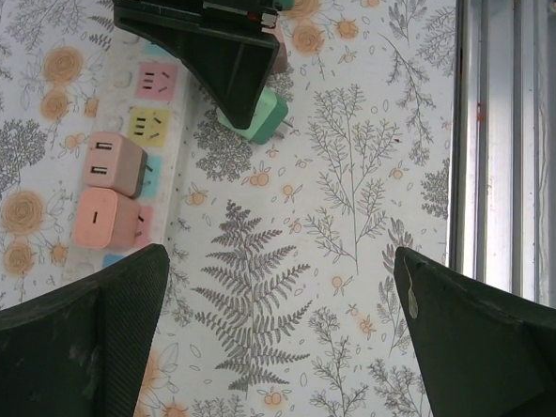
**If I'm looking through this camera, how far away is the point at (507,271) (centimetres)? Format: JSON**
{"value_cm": 30.4}

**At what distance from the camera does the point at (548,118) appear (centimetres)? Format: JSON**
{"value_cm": 32.2}

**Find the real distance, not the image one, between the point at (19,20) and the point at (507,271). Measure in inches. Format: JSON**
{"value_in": 20.4}

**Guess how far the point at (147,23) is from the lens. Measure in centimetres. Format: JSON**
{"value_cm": 21.4}

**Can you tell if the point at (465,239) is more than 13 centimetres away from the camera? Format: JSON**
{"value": true}

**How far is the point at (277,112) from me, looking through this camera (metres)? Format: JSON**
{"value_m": 0.309}

